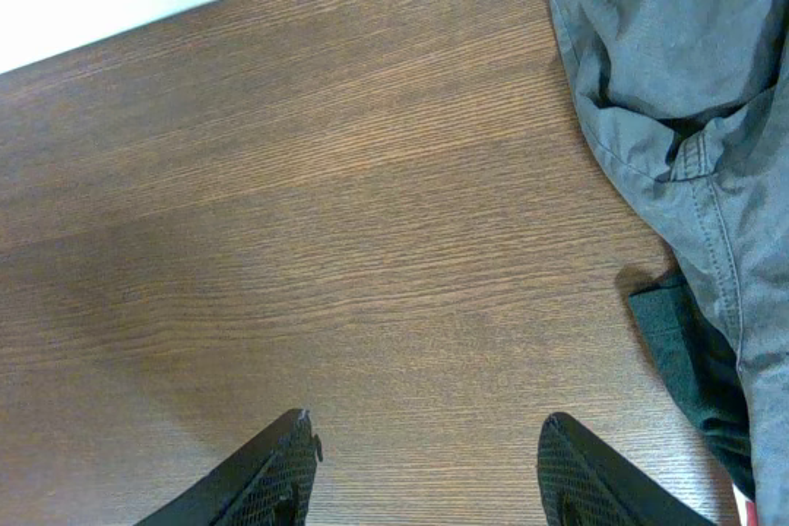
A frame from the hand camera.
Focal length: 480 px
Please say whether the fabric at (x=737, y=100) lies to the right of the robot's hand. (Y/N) Y.
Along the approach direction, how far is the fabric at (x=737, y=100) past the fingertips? 17.9 cm or so.
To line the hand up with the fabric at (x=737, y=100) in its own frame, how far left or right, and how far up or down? Move the gripper 15.6 cm right and 4.7 cm up.
